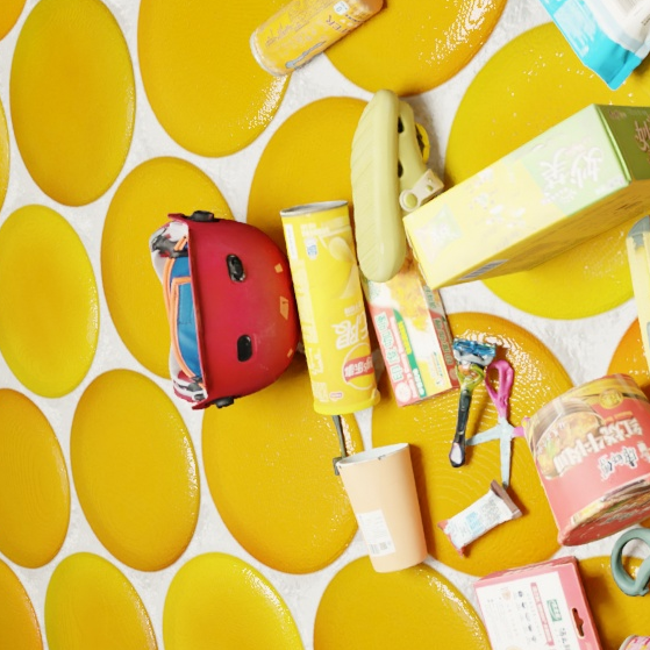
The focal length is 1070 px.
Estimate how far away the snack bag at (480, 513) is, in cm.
108.0
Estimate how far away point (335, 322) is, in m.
1.07
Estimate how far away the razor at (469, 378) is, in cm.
105.4
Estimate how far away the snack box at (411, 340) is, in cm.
109.4
